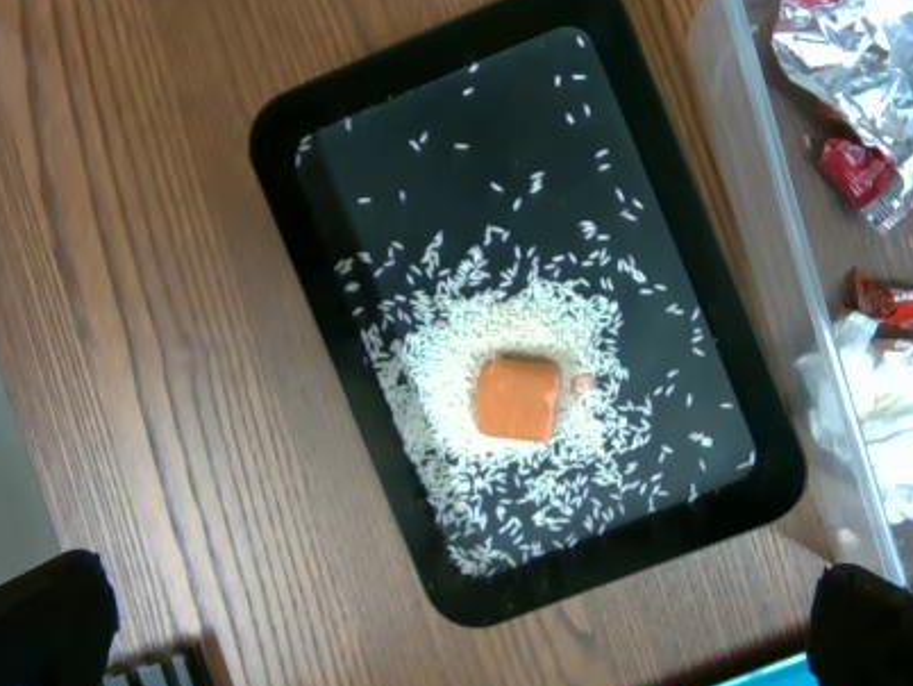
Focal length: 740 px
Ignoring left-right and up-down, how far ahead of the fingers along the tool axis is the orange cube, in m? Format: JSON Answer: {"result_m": 0.237}
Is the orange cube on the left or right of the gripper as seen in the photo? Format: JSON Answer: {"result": "right"}
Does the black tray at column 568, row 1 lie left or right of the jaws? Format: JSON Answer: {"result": "right"}
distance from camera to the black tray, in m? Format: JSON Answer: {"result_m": 0.366}
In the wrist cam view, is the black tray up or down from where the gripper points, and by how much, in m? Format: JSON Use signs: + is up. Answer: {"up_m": 0.059}
